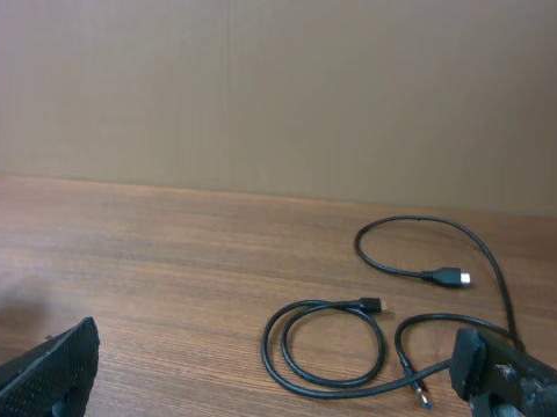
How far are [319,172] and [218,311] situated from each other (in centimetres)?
31.8

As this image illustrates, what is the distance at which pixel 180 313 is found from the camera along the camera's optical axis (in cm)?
38.0

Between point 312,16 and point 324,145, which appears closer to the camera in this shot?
point 312,16

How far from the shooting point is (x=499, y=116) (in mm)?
537

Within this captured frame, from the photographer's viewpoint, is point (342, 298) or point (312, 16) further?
point (312, 16)

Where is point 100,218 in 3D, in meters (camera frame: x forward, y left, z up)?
(0.565, 0.267, -0.015)

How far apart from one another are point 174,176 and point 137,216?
0.127 metres

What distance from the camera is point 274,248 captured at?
0.491 metres

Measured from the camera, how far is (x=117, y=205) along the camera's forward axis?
1.995ft

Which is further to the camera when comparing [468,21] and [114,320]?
[468,21]

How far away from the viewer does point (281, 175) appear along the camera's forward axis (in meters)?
0.638

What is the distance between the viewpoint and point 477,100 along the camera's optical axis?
533 millimetres

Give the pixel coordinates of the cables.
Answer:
(447,276)

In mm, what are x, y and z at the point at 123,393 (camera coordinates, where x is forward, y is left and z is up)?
(295, 122, -146)

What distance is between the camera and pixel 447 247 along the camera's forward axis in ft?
1.622

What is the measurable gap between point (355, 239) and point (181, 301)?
24.1cm

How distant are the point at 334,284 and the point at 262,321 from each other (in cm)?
9.8

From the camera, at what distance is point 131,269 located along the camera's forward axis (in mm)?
447
